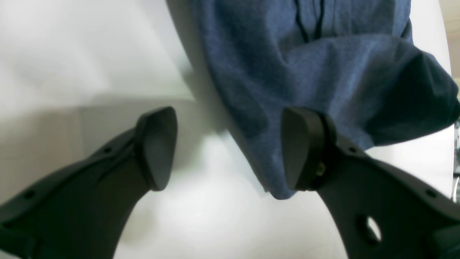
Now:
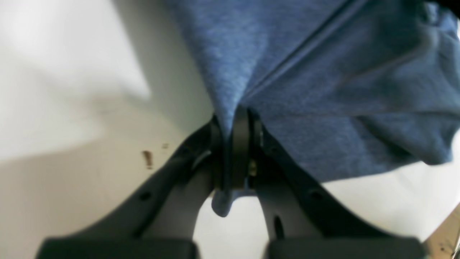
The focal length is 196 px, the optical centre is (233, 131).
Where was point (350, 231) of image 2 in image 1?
on the gripper
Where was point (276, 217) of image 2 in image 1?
on the gripper
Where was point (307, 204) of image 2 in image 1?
on the gripper
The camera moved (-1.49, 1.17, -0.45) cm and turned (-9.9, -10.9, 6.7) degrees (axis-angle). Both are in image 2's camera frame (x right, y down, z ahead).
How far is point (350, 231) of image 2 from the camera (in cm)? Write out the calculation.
Match in image 1: it moves with the camera, so can't triangulate
Depth ≈ 5.0 cm
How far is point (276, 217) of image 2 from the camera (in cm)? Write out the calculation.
Match in image 1: it moves with the camera, so can't triangulate
Depth ≈ 7.8 cm
